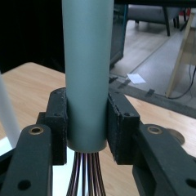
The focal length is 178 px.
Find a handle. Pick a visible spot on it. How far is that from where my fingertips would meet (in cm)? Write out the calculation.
Where the fingertips would meet: at (88, 108), depth ≈ 11.2 cm
Handle: at (87, 73), depth ≈ 8.3 cm
Forward = object depth - fingertip depth = 8.3 - 11.2 = -2.9 cm
Right of the fingertips ≈ -0.3 cm
Down from the fingertips ≈ -1.8 cm
Distance = sqrt(forward^2 + right^2 + down^2) = sqrt((-2.9)^2 + (-0.3)^2 + (-1.8)^2) = 3.4 cm
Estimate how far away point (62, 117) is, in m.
0.07
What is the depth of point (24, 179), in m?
0.05
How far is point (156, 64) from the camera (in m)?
2.03
